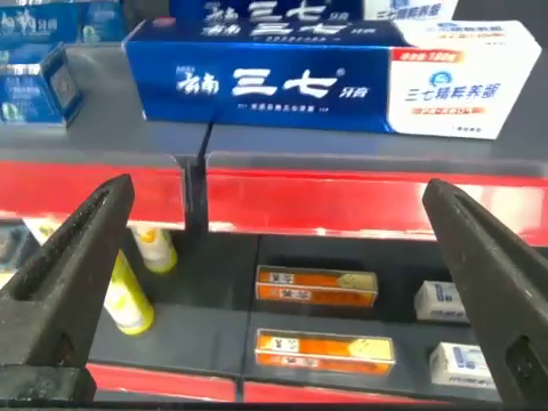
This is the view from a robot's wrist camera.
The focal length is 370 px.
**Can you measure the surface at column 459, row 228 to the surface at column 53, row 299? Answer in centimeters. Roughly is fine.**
10

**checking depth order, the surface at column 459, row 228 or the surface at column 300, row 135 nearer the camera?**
surface at column 459, row 228

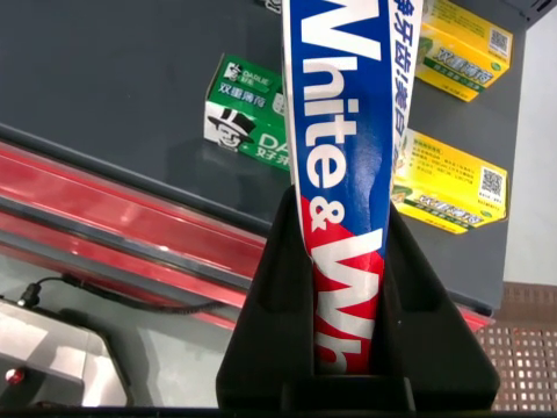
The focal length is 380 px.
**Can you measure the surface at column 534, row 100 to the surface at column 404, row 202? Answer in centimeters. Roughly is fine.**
203

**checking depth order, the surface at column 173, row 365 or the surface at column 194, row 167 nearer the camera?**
surface at column 194, row 167

